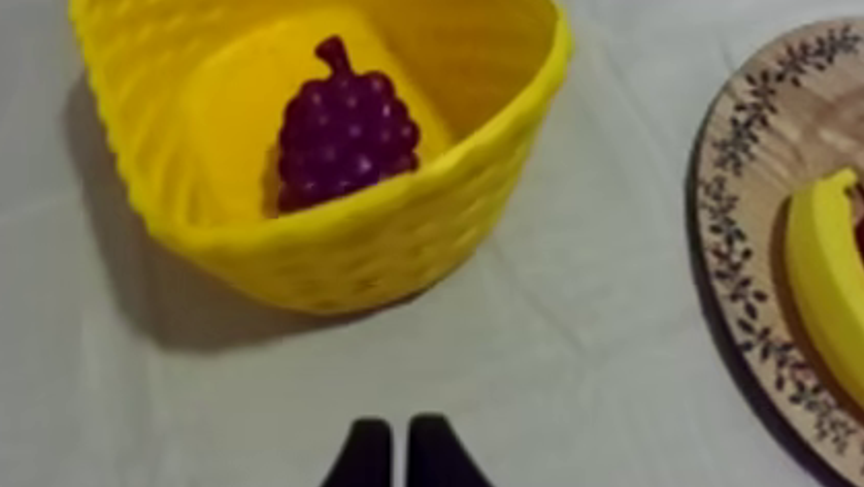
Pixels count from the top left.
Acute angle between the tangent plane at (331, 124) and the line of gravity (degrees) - 88 degrees
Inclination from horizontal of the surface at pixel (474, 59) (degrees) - 76 degrees
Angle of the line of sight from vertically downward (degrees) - 29 degrees
